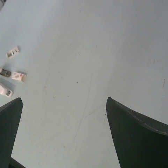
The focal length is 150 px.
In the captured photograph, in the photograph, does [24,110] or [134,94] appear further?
[24,110]

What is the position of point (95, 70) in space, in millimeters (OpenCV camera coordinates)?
(35, -44, 515)

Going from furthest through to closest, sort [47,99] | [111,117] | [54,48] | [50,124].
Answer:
[54,48] > [47,99] > [50,124] > [111,117]

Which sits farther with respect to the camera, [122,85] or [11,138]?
[122,85]

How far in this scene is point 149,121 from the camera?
94mm

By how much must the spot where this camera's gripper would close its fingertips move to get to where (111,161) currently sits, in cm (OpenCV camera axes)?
(9.3, 18.9, 26.3)

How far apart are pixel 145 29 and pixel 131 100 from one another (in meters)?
0.243

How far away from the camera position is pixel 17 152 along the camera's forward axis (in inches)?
19.24

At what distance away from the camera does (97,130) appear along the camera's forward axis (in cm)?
44.8

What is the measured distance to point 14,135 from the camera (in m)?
0.117

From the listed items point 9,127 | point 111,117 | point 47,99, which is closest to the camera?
point 9,127

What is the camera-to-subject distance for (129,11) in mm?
558

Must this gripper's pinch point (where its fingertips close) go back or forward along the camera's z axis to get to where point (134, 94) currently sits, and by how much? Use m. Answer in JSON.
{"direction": "forward", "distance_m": 0.308}

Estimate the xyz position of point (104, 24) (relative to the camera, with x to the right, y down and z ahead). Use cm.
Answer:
(7.4, -22.2, 57.0)

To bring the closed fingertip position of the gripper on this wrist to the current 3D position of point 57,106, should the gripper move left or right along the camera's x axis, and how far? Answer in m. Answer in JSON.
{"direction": "left", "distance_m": 0.070}

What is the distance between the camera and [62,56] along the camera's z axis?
0.570m

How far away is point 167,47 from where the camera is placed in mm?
479

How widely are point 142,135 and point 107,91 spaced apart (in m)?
0.397

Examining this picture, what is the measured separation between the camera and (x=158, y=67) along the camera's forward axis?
465 mm

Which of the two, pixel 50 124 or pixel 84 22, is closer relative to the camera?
pixel 50 124

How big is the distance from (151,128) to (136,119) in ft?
0.051

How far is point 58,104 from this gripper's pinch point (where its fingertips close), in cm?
37.0

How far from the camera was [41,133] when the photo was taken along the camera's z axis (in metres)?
0.488

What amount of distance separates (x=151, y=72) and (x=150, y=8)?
0.234 metres

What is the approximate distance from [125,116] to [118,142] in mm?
28

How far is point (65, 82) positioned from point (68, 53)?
11.7 centimetres

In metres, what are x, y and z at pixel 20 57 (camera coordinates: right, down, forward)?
(-0.279, -0.114, 0.630)
